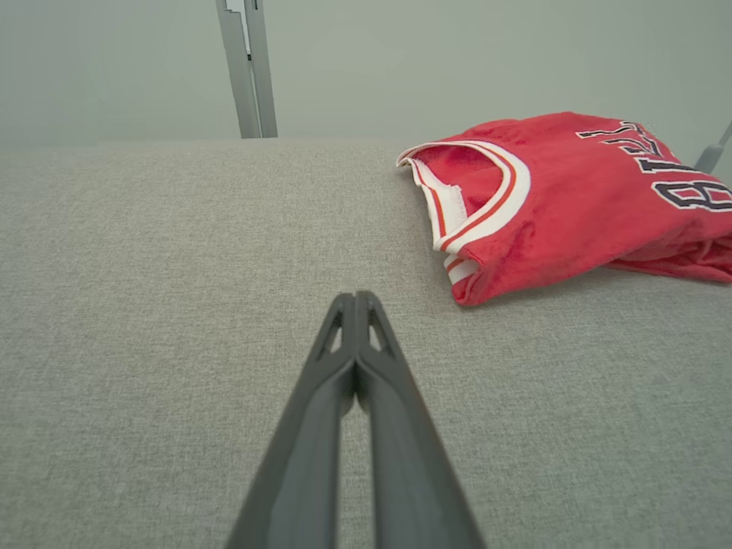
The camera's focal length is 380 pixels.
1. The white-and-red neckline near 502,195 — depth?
Roughly 233 millimeters.
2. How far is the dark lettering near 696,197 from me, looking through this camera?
Somewhere near 238 millimeters.
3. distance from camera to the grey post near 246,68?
Maybe 628 millimeters.
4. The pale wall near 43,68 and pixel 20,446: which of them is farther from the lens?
The pale wall near 43,68 is farther.
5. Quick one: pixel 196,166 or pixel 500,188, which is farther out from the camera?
Pixel 196,166 is the farther one.
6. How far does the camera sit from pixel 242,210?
Its depth is about 284 millimeters.
